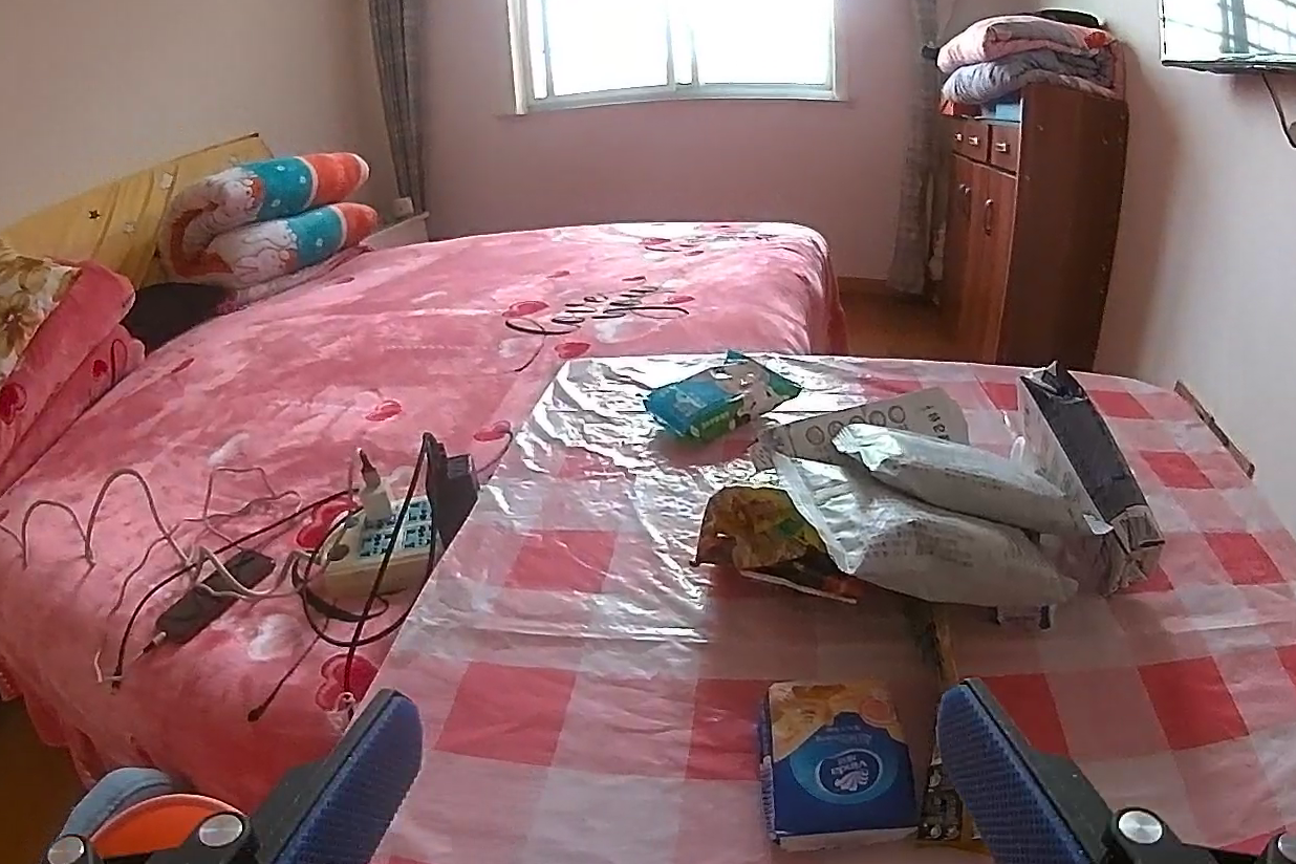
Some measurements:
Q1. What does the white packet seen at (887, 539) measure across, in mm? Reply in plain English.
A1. It's about 38 millimeters across.

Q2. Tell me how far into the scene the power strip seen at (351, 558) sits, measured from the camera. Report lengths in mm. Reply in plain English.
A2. It's roughly 494 millimeters from the lens.

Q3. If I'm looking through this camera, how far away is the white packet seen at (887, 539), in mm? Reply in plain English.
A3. The white packet seen at (887, 539) sits about 243 millimeters away.

